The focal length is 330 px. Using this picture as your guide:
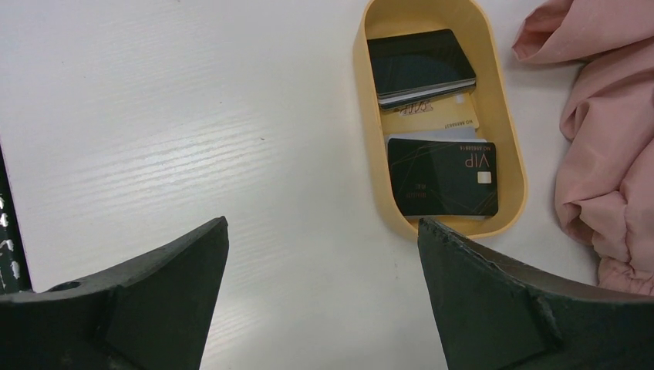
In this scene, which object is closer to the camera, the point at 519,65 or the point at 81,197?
the point at 81,197

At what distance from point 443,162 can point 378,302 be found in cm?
11.3

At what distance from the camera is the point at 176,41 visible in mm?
259

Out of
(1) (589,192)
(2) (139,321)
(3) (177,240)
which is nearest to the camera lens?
(2) (139,321)

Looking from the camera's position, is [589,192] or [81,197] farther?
[589,192]

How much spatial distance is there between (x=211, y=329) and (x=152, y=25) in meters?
0.23

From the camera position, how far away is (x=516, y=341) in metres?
0.07

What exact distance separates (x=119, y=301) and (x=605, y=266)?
0.32 meters

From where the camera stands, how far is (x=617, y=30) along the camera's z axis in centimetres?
24.7

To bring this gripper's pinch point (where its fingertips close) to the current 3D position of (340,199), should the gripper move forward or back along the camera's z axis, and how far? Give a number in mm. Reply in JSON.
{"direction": "forward", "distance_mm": 104}

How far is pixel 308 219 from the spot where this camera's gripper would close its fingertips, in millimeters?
99

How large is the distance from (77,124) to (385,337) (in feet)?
0.89

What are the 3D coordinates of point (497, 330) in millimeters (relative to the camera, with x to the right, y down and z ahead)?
(42, 35, 81)

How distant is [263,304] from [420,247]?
13.3 cm

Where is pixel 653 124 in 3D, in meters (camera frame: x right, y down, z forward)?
(0.249, -0.047, 0.251)

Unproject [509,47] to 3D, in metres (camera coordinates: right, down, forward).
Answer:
(0.168, -0.127, 0.301)

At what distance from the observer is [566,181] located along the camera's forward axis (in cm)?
26.2

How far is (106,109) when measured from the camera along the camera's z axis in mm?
242

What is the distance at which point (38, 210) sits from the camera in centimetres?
22.4

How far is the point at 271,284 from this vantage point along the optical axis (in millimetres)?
235

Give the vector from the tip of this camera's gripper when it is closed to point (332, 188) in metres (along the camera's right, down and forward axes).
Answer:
(0.007, -0.015, 0.105)

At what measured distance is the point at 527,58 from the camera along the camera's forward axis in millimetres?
266

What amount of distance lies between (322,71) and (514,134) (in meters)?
0.15

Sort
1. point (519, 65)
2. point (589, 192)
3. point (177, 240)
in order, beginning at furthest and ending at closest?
point (519, 65) → point (589, 192) → point (177, 240)

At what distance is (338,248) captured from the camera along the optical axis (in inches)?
9.70

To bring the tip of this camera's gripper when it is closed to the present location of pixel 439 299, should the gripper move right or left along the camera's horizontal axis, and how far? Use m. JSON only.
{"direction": "right", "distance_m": 0.043}
